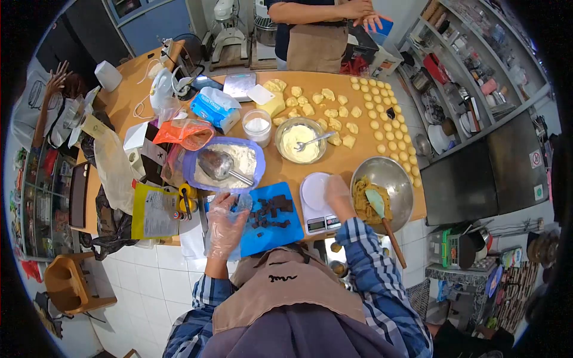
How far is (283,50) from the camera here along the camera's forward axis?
26.98 inches

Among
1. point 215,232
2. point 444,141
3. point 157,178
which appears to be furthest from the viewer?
point 444,141

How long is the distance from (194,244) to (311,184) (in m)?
0.443

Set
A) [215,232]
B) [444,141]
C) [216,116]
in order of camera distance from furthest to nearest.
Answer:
1. [444,141]
2. [216,116]
3. [215,232]

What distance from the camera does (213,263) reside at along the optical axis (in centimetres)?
32.0

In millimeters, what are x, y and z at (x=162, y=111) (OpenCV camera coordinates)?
(-493, -271, 566)

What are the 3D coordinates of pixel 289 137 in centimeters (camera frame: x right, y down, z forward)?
(1.1, -14.8, 62.9)

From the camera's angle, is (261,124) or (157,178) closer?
(157,178)

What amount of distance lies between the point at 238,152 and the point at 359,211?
454mm

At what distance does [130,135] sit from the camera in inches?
21.10

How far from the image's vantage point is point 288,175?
0.629 m

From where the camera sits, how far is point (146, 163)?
0.410 meters

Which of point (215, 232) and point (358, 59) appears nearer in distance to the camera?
point (215, 232)

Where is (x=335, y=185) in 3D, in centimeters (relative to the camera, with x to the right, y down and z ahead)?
(13.2, 1.5, 48.8)

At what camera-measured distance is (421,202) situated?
656mm

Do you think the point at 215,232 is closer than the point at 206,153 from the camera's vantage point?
Yes

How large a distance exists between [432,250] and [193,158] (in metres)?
1.977

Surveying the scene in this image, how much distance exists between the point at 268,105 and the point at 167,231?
22.31 inches

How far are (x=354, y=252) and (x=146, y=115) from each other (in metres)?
0.967

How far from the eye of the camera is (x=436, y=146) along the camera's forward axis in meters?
1.341

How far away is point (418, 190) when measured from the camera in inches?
25.59

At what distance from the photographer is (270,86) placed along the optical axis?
680 mm

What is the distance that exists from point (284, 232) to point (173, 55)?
112.5cm
